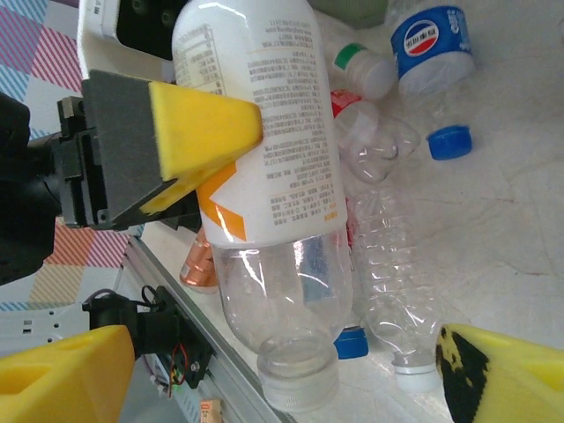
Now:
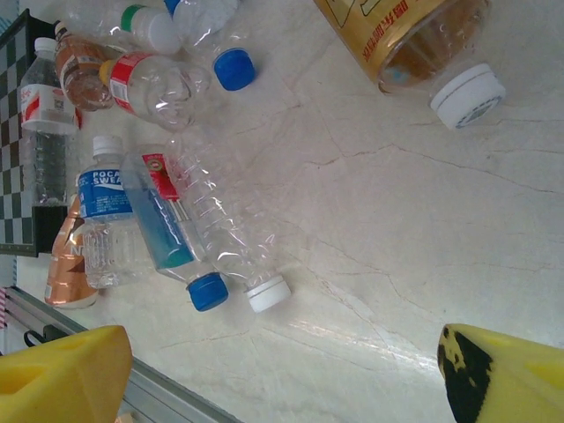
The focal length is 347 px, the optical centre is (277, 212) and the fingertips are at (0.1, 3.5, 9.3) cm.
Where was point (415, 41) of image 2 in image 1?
out of view
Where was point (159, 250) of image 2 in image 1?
[311, 286]
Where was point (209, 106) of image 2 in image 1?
[404, 164]
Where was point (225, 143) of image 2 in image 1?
[407, 203]
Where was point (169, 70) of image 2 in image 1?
[381, 124]
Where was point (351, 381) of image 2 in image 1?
out of view
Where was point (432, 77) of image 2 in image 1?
out of view
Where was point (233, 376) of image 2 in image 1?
out of view
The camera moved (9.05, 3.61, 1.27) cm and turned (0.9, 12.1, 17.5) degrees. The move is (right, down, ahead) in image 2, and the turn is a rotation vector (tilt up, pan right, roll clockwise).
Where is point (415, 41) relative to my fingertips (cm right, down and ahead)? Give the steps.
Match in image 1: out of view, so can't triangulate
Depth by eye ≈ 17.6 cm
Right of the camera ≈ 7.1 cm
Down from the camera ≈ -8.8 cm
Offset = (right, down, depth) − fingertips = (7.1, -8.8, 17.6) − (0.1, 3.5, 9.3) = (7.0, -12.3, 8.3) cm
If I closed now, would that point be between the fingertips? no
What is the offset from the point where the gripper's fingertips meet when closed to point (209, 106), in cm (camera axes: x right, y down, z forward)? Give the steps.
Match in image 1: (404, 164)
Lens distortion: small
Corrected for the turn = (404, 164) rotated by (-0.9, -12.1, -17.5) degrees = (309, 148)
Shift in x = 309 − 209 = 100 px
Pixels from centre = 309 − 277 = 32 px
Depth = (focal length × move right − pixels from centre × move ahead) / shift = (347 × 9.05 − 32 × 1.27) / 100 = (3140.35 − 40.64) / 100 = 3099.71 / 100 = 31.0 cm
Right of the camera = (x − centre x) × depth / focal length = (209 − 277) × 31.0 / 347 = -6.1 cm
Down from the camera = (y − centre y) × depth / focal length = (106 − 212) × 31.0 / 347 = -9.5 cm
Offset = (right, down, depth) − fingertips = (-6.1, -9.5, 31.0) − (0.1, 3.5, 9.3) = (-6.2, -13.0, 21.7) cm
If I closed now, would that point be between the fingertips? no
